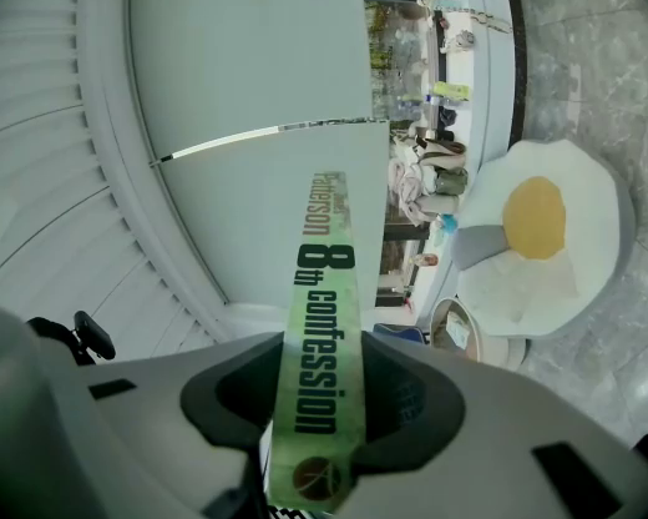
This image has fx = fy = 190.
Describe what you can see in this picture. A gripper holds a green book in a sideways view of a room with pale cabinet doors, a cluttered shelf, a white seat with a yellow round patch, a bin and a grey tiled floor.
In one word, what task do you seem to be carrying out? Grasping
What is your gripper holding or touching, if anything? A green book, by its spine
what's the real distance point x=293, y=334 to the spot near x=323, y=287
Reply in plain English. I'd say 32 millimetres.
